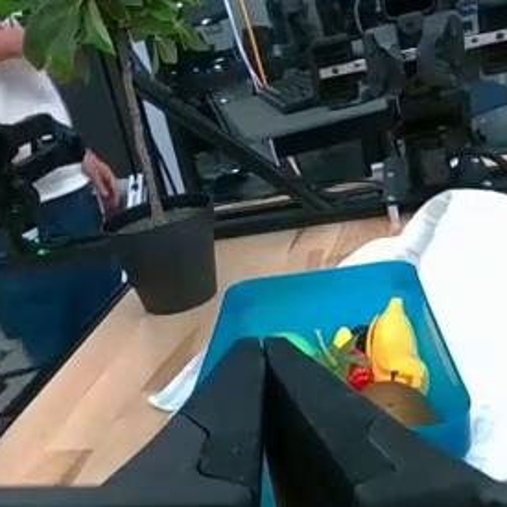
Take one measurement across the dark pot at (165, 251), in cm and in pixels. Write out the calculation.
Actual size ≈ 9.3 cm
Edges: (124, 268), (213, 244)
Size in the image = √((213 - 124)² + (268 - 244)²) = 92 px
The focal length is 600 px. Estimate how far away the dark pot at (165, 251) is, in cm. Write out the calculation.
Depth = focal length · actual size / size in the image = 600 · 9.3 / 92 = 60.7 cm
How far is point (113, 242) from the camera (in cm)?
59.9
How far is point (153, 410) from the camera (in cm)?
45.9
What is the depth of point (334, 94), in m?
0.574
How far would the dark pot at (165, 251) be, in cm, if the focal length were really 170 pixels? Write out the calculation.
Depth = focal length · actual size / size in the image = 170 · 9.3 / 92 = 17.2 cm
